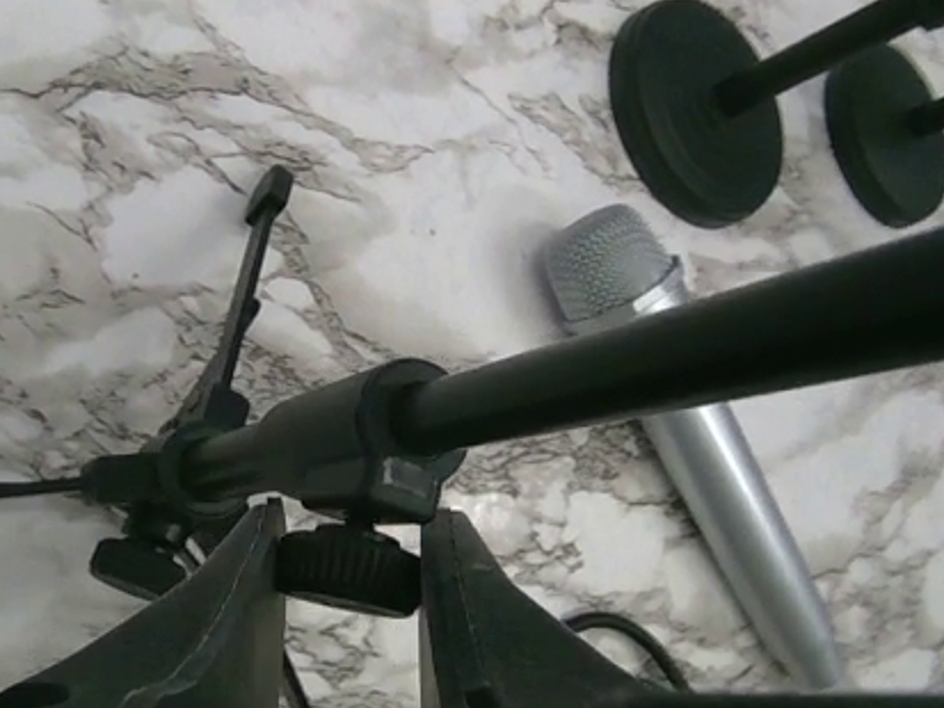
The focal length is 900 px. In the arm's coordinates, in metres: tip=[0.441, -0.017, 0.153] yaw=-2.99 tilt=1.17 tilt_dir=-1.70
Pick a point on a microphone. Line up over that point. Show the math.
Microphone: at (611, 277)
Going straight down, the gripper lands at: (363, 532)
Error right in the picture ≈ 0.157 m
Error up in the picture ≈ 0.108 m
Picture right, in the arm's axes = (cos(yaw), sin(yaw)) = (cos(-2.99), sin(-2.99)) = (-0.989, -0.151)
Picture up, in the arm's axes = (-sin(yaw), cos(yaw)) = (0.151, -0.989)
Move = error right × picture right + error up × picture up = 0.157 × (-0.989, -0.151) + 0.108 × (0.151, -0.989) = (-0.139, -0.131) m
Goal = tip + move = (0.441, -0.017) + (-0.139, -0.131) = (0.302, -0.148) m
Distance to move = √((-0.139)² + (-0.131)²) = 0.191 m
Lined up already (within 0.02 m)? 0.191 ≥ 0.02, so no
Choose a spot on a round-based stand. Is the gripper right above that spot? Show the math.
Round-based stand: at (707, 163)
Going straight down, the gripper lands at: (363, 532)
Error right in the picture ≈ 0.245 m
Error up in the picture ≈ 0.187 m
Picture right, in the arm's axes = (cos(yaw), sin(yaw)) = (cos(-2.99), sin(-2.99)) = (-0.989, -0.151)
Picture up, in the arm's axes = (-sin(yaw), cos(yaw)) = (0.151, -0.989)
Move = error right × picture right + error up × picture up = 0.245 × (-0.989, -0.151) + 0.187 × (0.151, -0.989) = (-0.214, -0.222) m
Goal = tip + move = (0.441, -0.017) + (-0.214, -0.222) = (0.227, -0.239) m
Distance to move = √((-0.214)² + (-0.222)²) = 0.308 m
Lined up (within 0.02 m)? 0.308 ≥ 0.02, so no
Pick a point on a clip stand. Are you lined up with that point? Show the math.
Clip stand: at (693, 90)
Going straight down, the gripper lands at: (363, 532)
Error right in the picture ≈ 0.235 m
Error up in the picture ≈ 0.219 m
Picture right, in the arm's axes = (cos(yaw), sin(yaw)) = (cos(-2.99), sin(-2.99)) = (-0.989, -0.151)
Picture up, in the arm's axes = (-sin(yaw), cos(yaw)) = (0.151, -0.989)
Move = error right × picture right + error up × picture up = 0.235 × (-0.989, -0.151) + 0.219 × (0.151, -0.989) = (-0.199, -0.252) m
Goal = tip + move = (0.441, -0.017) + (-0.199, -0.252) = (0.242, -0.269) m
Distance to move = √((-0.199)² + (-0.252)²) = 0.321 m
Lined up (within 0.02 m)? 0.321 ≥ 0.02, so no
